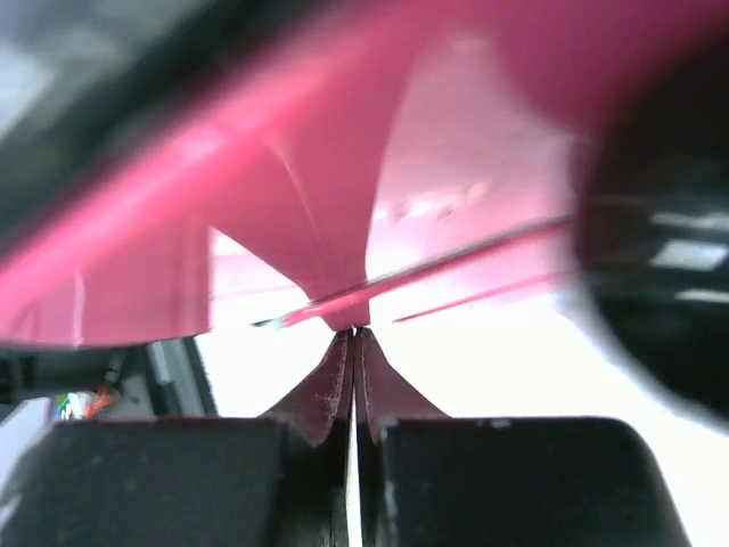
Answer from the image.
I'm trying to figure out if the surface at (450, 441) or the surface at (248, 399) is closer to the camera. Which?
The surface at (450, 441).
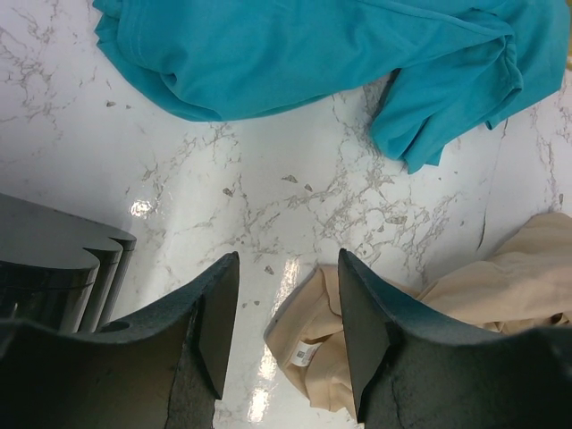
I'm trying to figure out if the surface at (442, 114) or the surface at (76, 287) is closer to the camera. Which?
The surface at (76, 287).
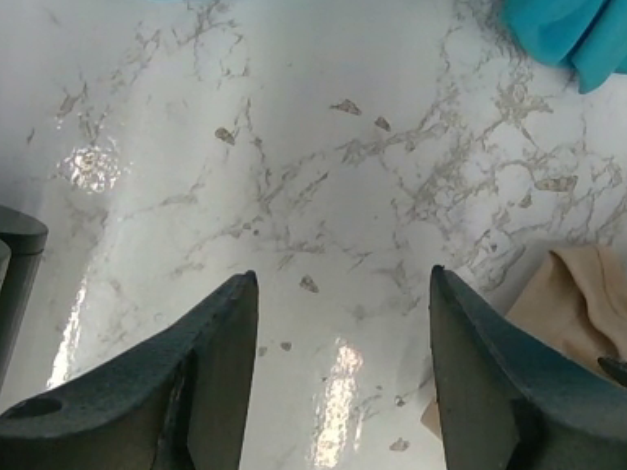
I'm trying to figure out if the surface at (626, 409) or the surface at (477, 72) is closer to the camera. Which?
The surface at (626, 409).
